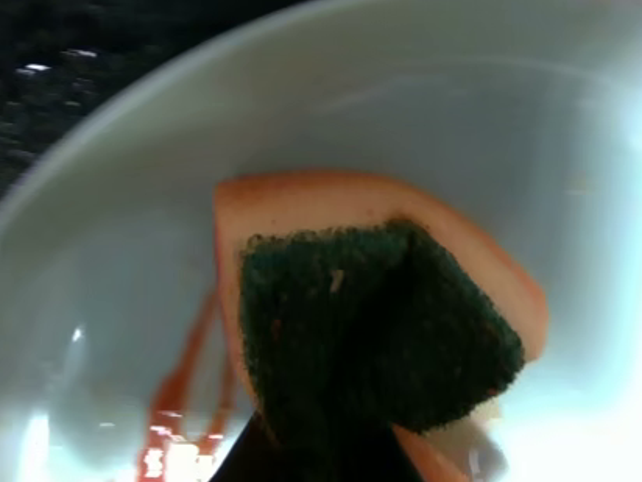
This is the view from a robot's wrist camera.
Along the camera's viewing axis, point (262, 192) is 89 millimeters out.
Measured in 3D, the distance from point (270, 164) to point (186, 295) is 29 millimeters.
The camera sees point (270, 164) at a depth of 93 millimeters.
Measured from the camera, point (360, 253) is 85 millimeters away.
